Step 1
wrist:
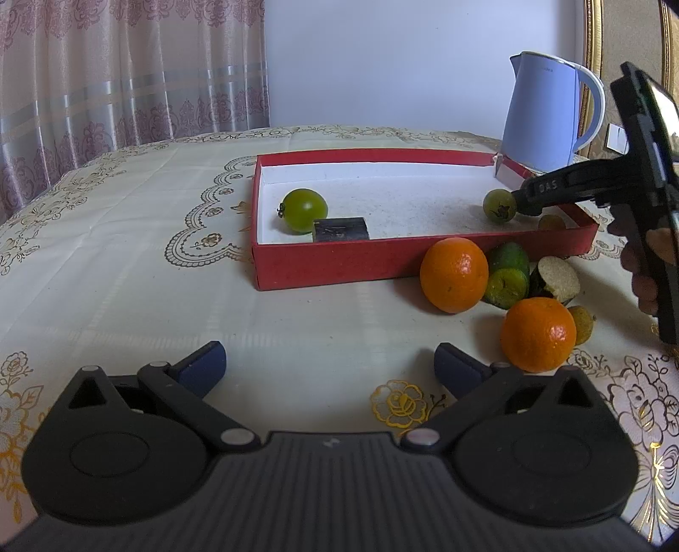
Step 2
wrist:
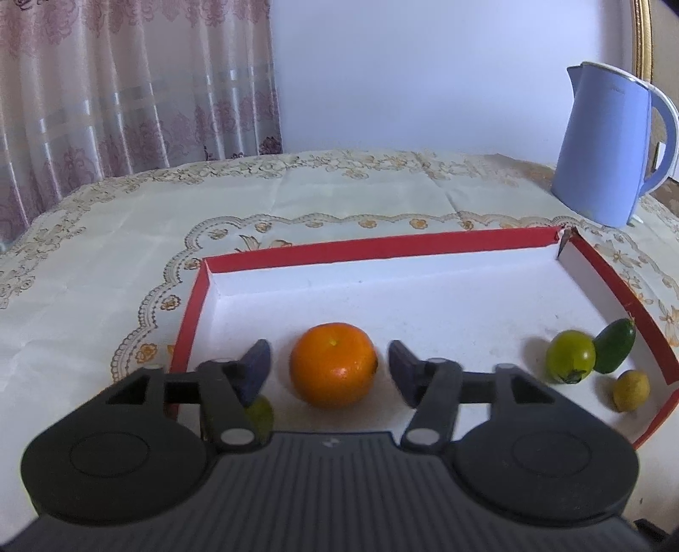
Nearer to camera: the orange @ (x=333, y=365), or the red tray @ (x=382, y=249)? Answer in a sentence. It's the orange.
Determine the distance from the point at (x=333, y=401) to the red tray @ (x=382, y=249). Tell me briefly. About 4.7 in.
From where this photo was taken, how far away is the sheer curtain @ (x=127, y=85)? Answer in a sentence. It's roughly 23.9 in from the lens.
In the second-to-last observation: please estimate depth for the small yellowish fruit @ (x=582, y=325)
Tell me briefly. Maybe 5.5 in.
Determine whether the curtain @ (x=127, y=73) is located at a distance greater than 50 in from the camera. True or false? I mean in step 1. False
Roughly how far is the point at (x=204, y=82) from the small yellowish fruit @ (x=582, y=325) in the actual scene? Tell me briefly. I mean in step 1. roughly 47.4 in
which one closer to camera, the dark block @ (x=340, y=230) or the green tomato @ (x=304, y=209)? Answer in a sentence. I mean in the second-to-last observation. The dark block is in front.
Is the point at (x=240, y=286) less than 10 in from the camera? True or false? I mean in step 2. True
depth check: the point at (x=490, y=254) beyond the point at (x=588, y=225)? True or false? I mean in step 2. False
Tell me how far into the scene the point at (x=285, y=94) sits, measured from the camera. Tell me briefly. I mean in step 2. About 41.5 in.
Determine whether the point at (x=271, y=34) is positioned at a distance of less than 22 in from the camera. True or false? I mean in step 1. False
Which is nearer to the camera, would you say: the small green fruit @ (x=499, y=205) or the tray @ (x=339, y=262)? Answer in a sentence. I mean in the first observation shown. The tray is nearer the lens.
